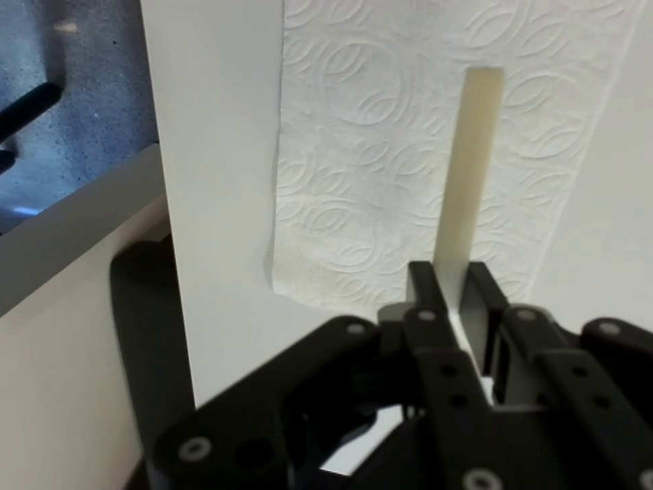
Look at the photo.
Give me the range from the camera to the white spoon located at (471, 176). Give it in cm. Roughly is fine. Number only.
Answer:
15
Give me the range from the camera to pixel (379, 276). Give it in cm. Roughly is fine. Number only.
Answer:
35
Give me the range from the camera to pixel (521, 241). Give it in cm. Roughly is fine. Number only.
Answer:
31
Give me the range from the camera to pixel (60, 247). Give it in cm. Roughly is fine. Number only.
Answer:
71
